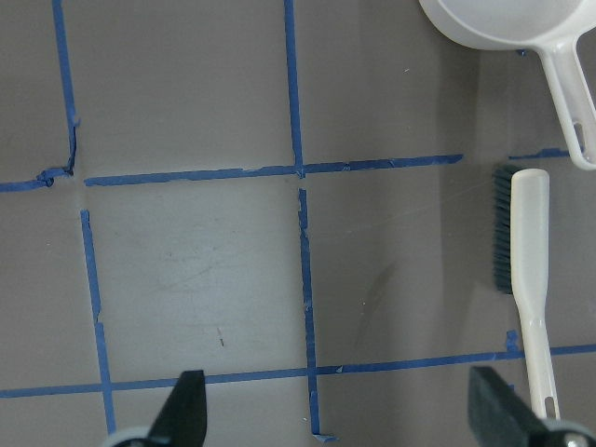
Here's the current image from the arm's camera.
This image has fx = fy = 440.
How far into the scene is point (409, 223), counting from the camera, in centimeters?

49 centimeters.

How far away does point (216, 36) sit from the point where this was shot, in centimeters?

45 centimeters.

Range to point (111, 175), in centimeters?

47 centimeters.

